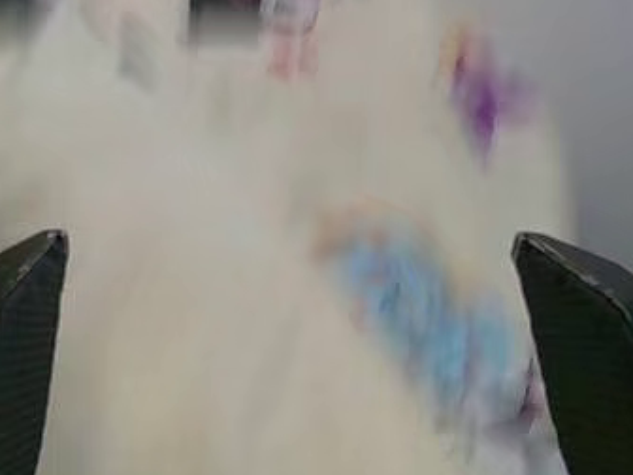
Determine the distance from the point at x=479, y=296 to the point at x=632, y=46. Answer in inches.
~20.4 inches.
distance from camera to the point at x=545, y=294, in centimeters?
~10.7 centimeters.
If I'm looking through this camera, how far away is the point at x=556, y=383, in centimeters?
~10.7 centimeters.
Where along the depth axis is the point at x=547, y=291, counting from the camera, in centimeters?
~10.6 centimeters.
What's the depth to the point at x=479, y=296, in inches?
~18.2 inches.
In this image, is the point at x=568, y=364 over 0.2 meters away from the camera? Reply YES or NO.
NO.
